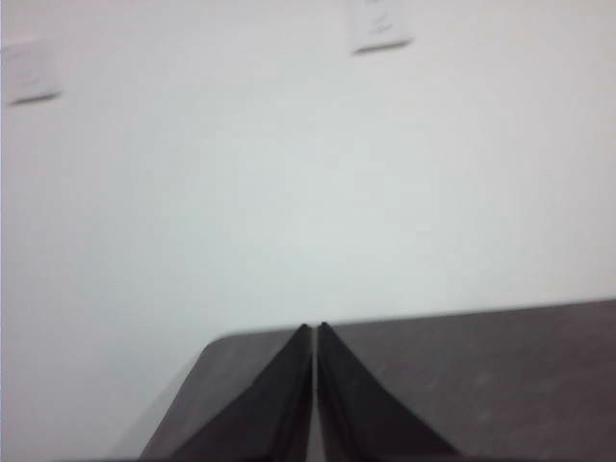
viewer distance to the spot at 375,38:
66.0 cm.
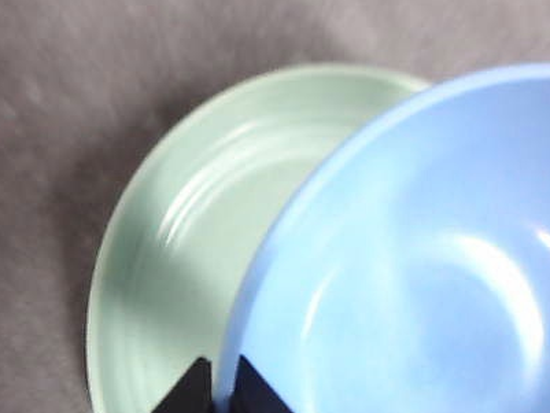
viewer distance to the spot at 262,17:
27.0 cm.
